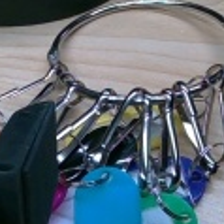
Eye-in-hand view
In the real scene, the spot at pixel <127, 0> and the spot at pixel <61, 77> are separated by 76 millimetres, point to point.
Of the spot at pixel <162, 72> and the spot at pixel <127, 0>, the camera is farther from the spot at pixel <127, 0>.
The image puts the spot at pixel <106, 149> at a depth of 145 millimetres.
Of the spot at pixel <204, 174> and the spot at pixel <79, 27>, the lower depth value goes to the spot at pixel <204, 174>.
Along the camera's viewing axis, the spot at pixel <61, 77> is 174 millimetres out.
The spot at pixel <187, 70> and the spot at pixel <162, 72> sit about 11 millimetres from each other.
